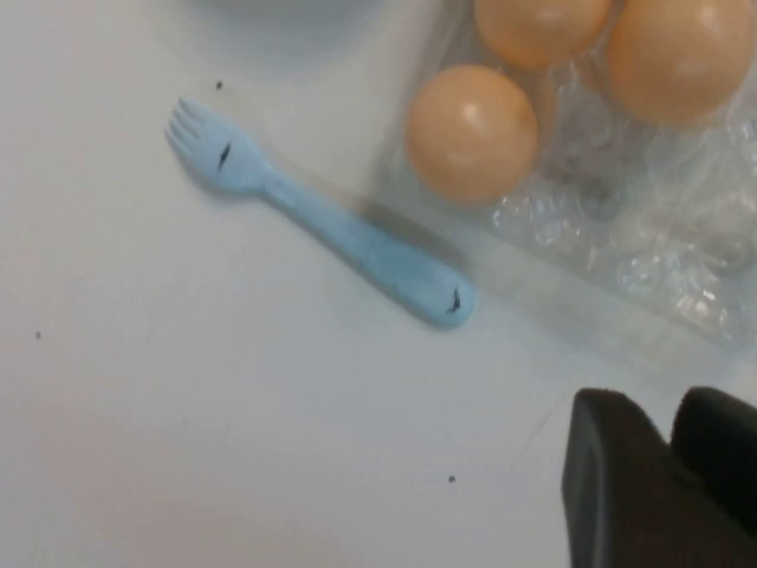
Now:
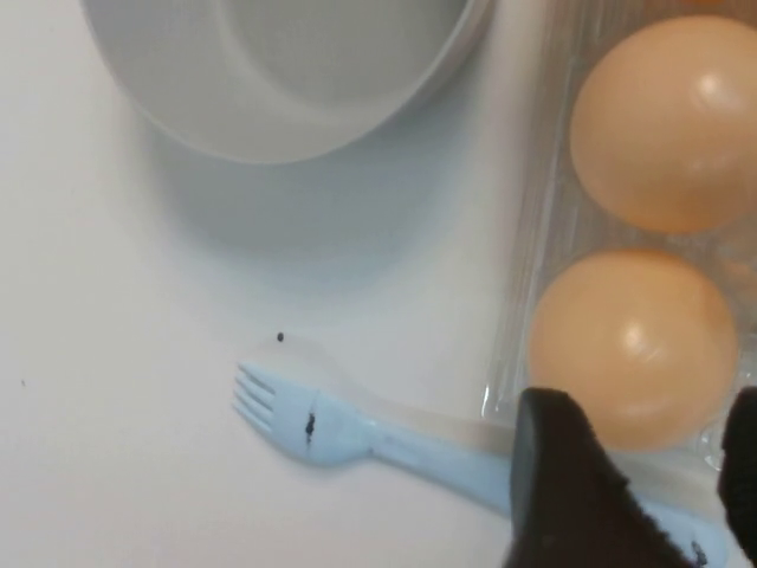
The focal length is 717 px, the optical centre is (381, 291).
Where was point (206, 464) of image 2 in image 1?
[124, 172]
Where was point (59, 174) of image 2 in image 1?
out of view
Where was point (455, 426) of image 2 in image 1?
[333, 188]
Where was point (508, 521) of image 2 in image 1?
[347, 265]
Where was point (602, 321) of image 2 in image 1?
[457, 98]
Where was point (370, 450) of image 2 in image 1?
[263, 187]
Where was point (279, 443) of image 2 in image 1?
[194, 165]
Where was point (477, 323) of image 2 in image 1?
[374, 115]
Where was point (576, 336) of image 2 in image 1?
[438, 106]
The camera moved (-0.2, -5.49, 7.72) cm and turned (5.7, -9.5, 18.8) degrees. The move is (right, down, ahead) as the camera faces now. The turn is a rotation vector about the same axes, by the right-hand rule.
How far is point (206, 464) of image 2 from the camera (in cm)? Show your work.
Match in image 1: (124, 172)
Lens distortion: small
With the camera's turn undone = (124, 172) rotated by (-5.7, 9.5, -18.8) degrees = (239, 312)
Disparity in y = 312 - 464 = -152 px
Pixels from centre = 312 - 291 = 21 px
Depth = (focal length * move down - pixels from centre * move ahead) / disparity = (717 * (-5.49) - 21 * 7.72) / (-152) = (-3936.33 - 162.12) / (-152) = -4098.45 / (-152) = 27.0 cm
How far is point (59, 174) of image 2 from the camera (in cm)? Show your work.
Match in image 1: out of view, so can't triangulate
Estimated depth ~ 28.3 cm
